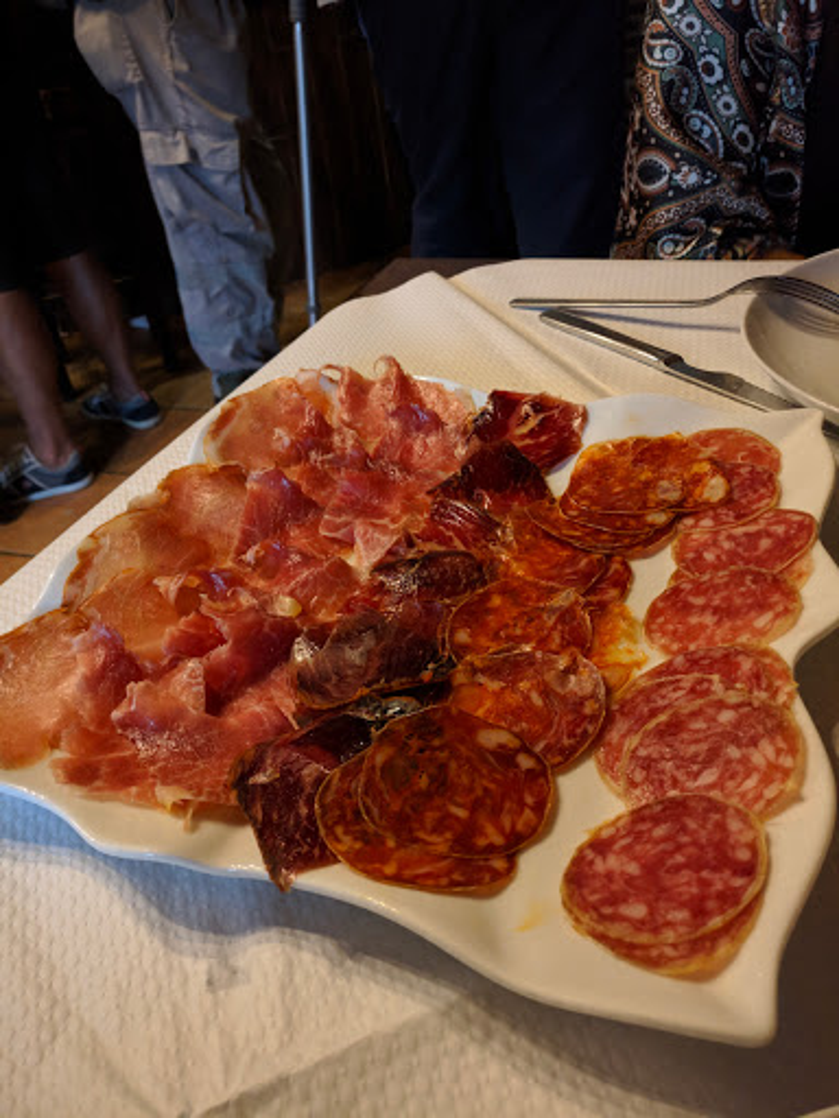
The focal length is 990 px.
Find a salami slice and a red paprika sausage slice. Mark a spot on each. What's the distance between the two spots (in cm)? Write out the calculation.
Salami slice: at (667, 872), depth ≈ 28.5 cm
Red paprika sausage slice: at (390, 850), depth ≈ 29.4 cm
Difference across the image ≈ 8.0 cm
Depth difference = 29.4 − 28.5 = 0.9 cm
Total distance = √(difference across the image² + depth difference²) = √(8.0² + 0.9²) = 8.1 cm
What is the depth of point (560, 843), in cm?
29.7
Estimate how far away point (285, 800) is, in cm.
30.4
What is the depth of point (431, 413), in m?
0.419
